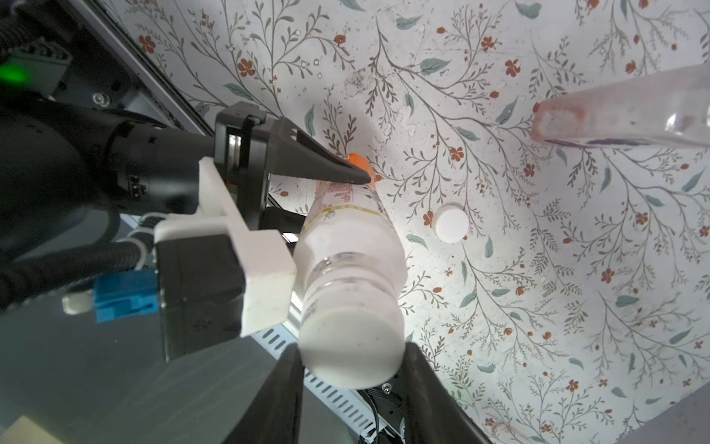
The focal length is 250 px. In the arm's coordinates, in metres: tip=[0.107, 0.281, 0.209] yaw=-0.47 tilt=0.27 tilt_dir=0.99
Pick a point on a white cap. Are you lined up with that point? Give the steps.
White cap: at (351, 347)
Spot straight below the gripper: (353, 359)
Error right in the picture ≈ -0.001 m
Error up in the picture ≈ 0.008 m
Picture right, in the arm's axes = (cos(yaw), sin(yaw)) = (cos(-0.47), sin(-0.47)) = (0.892, -0.453)
Picture up, in the arm's axes = (-sin(yaw), cos(yaw)) = (0.453, 0.892)
Move = error right * picture right + error up * picture up = -0.001 * (0.892, -0.453) + 0.008 * (0.453, 0.892) = (0.003, 0.008) m
New position = tip + move = (0.107, 0.281) + (0.003, 0.008) = (0.110, 0.289) m
Length of the move = sqrt(0.003^2 + 0.008^2) = 0.009 m
Lined up (within 0.02 m)? 0.009 < 0.02, so yes
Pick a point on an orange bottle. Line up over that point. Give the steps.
Orange bottle: at (347, 249)
Spot straight below the gripper: (353, 359)
Error right in the picture ≈ -0.002 m
Error up in the picture ≈ 0.034 m
Picture right, in the arm's axes = (cos(yaw), sin(yaw)) = (cos(-0.47), sin(-0.47)) = (0.892, -0.453)
Picture up, in the arm's axes = (-sin(yaw), cos(yaw)) = (0.453, 0.892)
Move = error right * picture right + error up * picture up = -0.002 * (0.892, -0.453) + 0.034 * (0.453, 0.892) = (0.014, 0.031) m
New position = tip + move = (0.107, 0.281) + (0.014, 0.031) = (0.121, 0.312) m
Length of the move = sqrt(0.014^2 + 0.031^2) = 0.034 m
Already lined up (within 0.02 m)? 0.034 >= 0.02, so no
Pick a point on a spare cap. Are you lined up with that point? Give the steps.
Spare cap: at (448, 222)
Spot straight below the gripper: (353, 359)
Error right in the picture ≈ 0.113 m
Error up in the picture ≈ 0.009 m
Picture right, in the arm's axes = (cos(yaw), sin(yaw)) = (cos(-0.47), sin(-0.47)) = (0.892, -0.453)
Picture up, in the arm's axes = (-sin(yaw), cos(yaw)) = (0.453, 0.892)
Move = error right * picture right + error up * picture up = 0.113 * (0.892, -0.453) + 0.009 * (0.453, 0.892) = (0.105, -0.043) m
New position = tip + move = (0.107, 0.281) + (0.105, -0.043) = (0.212, 0.238) m
Length of the move = sqrt(0.105^2 + (-0.043)^2) = 0.113 m
Lined up (within 0.02 m)? 0.113 >= 0.02, so no
